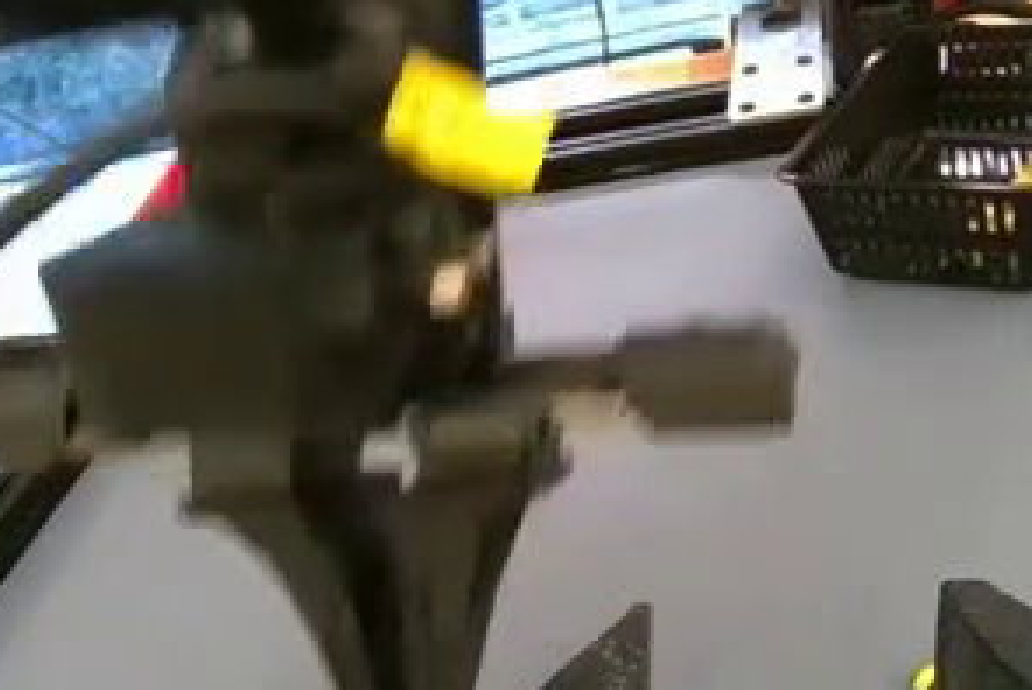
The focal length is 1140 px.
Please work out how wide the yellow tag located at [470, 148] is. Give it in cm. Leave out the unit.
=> 3.2
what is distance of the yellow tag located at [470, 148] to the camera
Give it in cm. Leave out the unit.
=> 21.8
